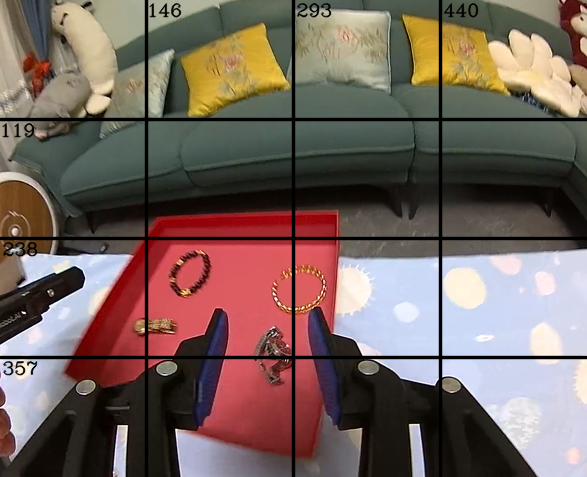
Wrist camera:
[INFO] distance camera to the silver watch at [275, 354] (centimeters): 21.9
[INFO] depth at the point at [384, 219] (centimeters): 94.4
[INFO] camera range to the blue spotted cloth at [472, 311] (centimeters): 23.4
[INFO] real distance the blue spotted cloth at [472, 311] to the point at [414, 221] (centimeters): 73.1
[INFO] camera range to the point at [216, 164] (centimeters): 79.2
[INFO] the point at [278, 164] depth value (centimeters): 76.6
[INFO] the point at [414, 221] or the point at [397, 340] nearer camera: point at [397, 340]
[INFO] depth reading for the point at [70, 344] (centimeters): 25.7
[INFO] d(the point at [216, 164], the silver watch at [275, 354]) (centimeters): 68.9
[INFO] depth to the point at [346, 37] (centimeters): 86.6
